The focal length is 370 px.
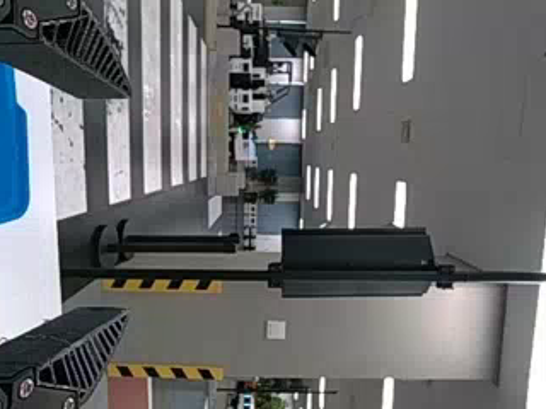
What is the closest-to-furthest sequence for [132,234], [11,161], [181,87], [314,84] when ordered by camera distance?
1. [11,161]
2. [132,234]
3. [181,87]
4. [314,84]

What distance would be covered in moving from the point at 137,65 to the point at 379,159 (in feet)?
11.451

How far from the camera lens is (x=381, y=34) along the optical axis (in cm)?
542.0

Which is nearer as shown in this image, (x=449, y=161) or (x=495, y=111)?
(x=495, y=111)

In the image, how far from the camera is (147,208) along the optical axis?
333.9 centimetres

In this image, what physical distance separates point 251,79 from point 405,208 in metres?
6.246

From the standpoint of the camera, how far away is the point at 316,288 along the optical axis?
5.894 feet

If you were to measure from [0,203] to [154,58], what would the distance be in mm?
3435

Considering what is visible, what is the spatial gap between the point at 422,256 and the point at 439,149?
6.950 ft

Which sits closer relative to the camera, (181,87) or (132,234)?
(132,234)

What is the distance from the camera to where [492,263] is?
2651mm

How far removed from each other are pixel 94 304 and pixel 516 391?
2711 millimetres

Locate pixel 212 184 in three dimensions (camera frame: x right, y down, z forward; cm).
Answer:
(-113.8, -36.8, 691.6)

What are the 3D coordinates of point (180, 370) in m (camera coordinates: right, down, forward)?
(-0.633, 1.133, 2.490)

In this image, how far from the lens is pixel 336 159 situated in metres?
7.947

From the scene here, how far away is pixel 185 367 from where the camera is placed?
98.00 inches

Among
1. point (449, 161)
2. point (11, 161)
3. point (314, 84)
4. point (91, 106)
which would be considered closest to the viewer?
point (11, 161)

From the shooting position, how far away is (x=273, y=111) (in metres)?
11.438

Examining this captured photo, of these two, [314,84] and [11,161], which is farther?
[314,84]

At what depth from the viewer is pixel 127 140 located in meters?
2.810

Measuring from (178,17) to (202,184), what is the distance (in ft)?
8.495

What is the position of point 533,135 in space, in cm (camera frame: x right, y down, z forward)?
(157.9, -42.0, 225.6)

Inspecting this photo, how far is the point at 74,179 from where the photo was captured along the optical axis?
80.57 inches
